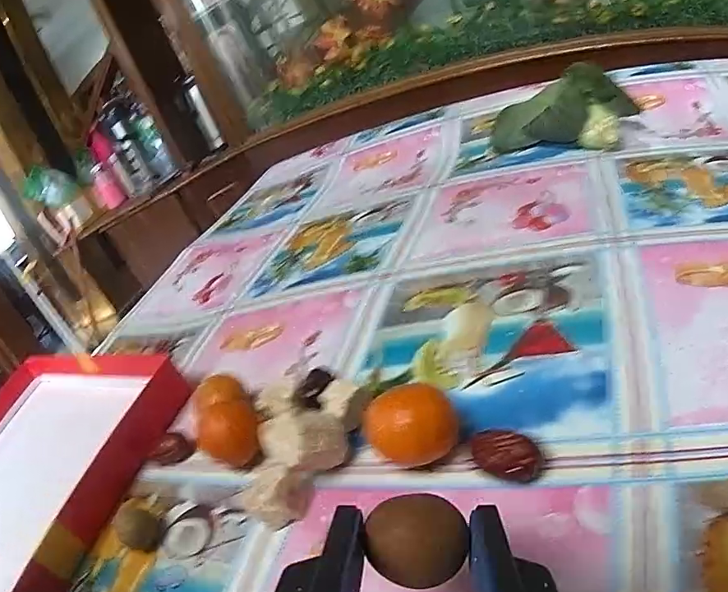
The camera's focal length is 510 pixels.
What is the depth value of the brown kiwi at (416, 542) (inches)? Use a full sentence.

From the viewpoint of this photo, the brown kiwi at (416, 542) is 4.0 in away.

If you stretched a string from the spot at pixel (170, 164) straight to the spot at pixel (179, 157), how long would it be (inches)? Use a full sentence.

Measured point to point, the spot at pixel (170, 164) and the spot at pixel (179, 157) are 2.9 in apart.

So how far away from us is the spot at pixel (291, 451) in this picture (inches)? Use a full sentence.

The distance from the camera to the spot at pixel (291, 451) is 7.6 in.

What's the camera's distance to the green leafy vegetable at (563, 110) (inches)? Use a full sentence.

In camera coordinates, the green leafy vegetable at (563, 110) has a depth of 15.3 in.

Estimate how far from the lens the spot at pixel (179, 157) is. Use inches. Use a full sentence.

The camera is separated from the spot at pixel (179, 157) by 63.3 in.

